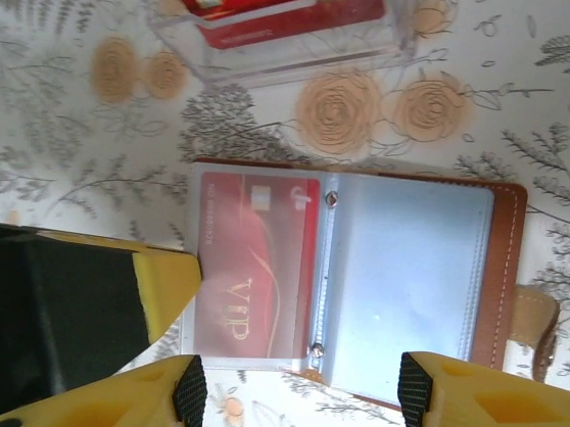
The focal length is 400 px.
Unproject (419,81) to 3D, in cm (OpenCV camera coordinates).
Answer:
(5.7, -5.6, 16.9)

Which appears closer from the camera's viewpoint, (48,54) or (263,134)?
(263,134)

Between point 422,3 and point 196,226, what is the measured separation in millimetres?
137

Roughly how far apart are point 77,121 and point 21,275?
0.169 meters

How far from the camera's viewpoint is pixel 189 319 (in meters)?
0.186

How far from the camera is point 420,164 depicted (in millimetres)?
170

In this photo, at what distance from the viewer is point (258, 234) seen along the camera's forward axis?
18.1 centimetres

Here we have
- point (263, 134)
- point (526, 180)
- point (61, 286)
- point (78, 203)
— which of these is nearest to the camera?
point (61, 286)

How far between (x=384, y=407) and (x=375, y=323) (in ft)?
0.142

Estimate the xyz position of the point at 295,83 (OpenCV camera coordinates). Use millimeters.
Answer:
(5, -63, 194)

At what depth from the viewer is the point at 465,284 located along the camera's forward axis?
15.8 cm

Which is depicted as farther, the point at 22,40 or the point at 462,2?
the point at 22,40

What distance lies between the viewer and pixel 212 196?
7.10 inches

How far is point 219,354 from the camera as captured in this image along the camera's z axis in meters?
0.187

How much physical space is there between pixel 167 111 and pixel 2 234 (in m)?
0.112

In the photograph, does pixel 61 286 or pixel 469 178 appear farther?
pixel 469 178

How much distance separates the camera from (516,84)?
153 mm

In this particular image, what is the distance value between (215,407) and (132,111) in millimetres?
178

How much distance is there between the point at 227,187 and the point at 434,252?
9.3 centimetres

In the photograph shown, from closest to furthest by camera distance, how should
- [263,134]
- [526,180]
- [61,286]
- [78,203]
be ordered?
[61,286] → [526,180] → [263,134] → [78,203]

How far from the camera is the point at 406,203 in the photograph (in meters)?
0.166

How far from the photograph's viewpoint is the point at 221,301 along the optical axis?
7.24 inches

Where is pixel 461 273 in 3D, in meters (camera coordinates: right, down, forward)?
(0.071, 0.024, 0.158)
